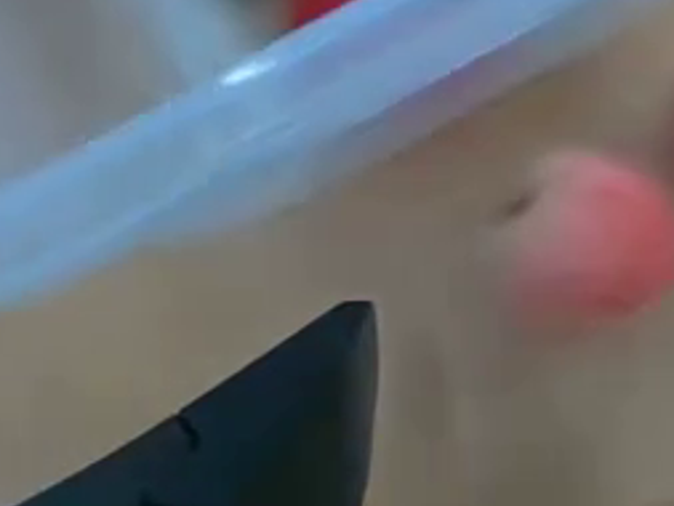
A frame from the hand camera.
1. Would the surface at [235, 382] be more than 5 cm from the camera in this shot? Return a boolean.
true
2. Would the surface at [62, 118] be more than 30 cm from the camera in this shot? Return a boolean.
false
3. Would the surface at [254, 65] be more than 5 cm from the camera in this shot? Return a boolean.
true
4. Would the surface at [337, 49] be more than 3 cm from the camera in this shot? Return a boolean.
true
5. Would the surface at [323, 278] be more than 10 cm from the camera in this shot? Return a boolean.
true
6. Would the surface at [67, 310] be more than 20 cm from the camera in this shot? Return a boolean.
false
